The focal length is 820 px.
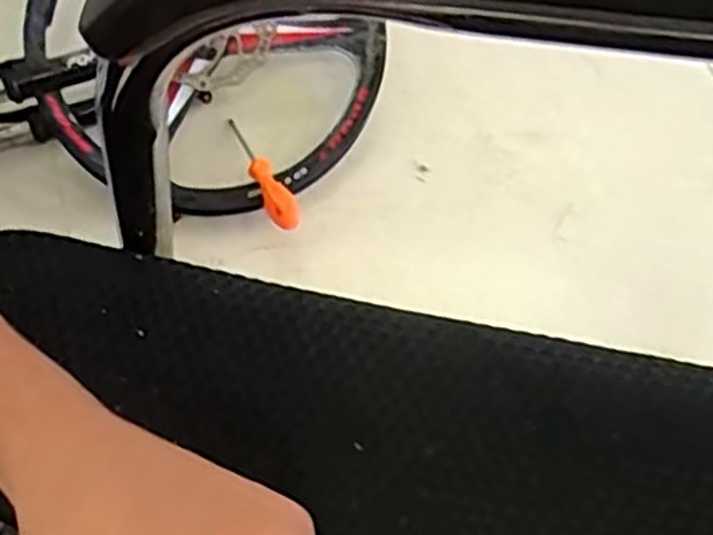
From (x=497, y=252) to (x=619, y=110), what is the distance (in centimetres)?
24.9

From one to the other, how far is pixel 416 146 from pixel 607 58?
0.263m

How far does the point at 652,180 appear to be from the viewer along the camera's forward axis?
990 mm

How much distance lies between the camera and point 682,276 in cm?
92.7

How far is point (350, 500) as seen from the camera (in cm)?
34.3

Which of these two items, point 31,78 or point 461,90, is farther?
point 461,90

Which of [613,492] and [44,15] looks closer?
[613,492]

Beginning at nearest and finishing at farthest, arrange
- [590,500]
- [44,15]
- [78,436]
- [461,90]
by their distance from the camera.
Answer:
[78,436] < [590,500] < [44,15] < [461,90]

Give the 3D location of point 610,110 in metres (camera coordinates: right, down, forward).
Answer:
(0.304, -0.187, 1.042)

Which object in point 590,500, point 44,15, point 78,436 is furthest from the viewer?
point 44,15

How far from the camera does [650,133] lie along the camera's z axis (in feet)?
3.364

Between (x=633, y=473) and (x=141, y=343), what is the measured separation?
0.733 ft

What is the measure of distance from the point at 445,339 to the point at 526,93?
704 mm

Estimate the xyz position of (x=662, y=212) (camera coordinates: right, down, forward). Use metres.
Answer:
(0.344, -0.060, 0.972)

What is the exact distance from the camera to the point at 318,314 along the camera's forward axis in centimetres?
38.6

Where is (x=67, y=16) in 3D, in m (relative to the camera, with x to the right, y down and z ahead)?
(-0.391, -0.339, 1.099)

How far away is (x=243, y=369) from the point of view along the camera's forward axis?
14.40 inches

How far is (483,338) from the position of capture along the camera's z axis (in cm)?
39.2

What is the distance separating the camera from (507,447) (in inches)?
14.04

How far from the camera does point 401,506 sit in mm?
343

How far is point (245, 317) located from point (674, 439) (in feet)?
0.644

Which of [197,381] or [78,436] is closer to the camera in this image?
[78,436]

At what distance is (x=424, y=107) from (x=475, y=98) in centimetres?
6.2
